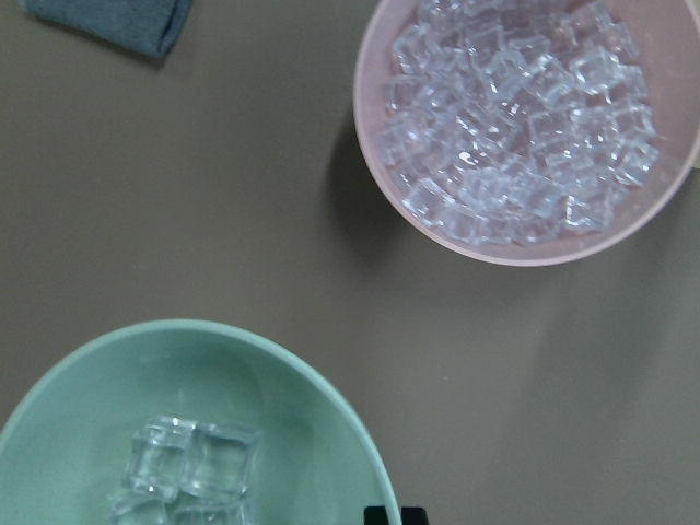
Prompt: How far away from the viewer does the spot at (591, 214) sit? Round it. Answer in a sentence.
Response: The z-distance from the camera to the spot at (591, 214) is 33 cm.

Prompt: How far away from the viewer does the spot at (528, 319) sit? Round it. Answer in a sentence.
Response: The z-distance from the camera to the spot at (528, 319) is 39 cm.

Prompt: How far away from the viewer does the spot at (280, 354) sit? Round it. Answer in a sentence.
Response: The z-distance from the camera to the spot at (280, 354) is 18 cm.

Prompt: How far away from the viewer does the spot at (562, 397) sit? Round it. Answer in a sentence.
Response: The z-distance from the camera to the spot at (562, 397) is 39 cm.

Prompt: How far away from the viewer does the spot at (571, 72) sit? Round it. Answer in a sentence.
Response: The z-distance from the camera to the spot at (571, 72) is 33 cm.

Prompt: How far away from the viewer does the spot at (76, 327) sit? Round it. Answer in a sentence.
Response: The z-distance from the camera to the spot at (76, 327) is 41 cm.

Prompt: Find the distance between the spot at (452, 214) and the camera. Round it. Answer in a sentence.
Response: The image puts the spot at (452, 214) at a depth of 32 cm.

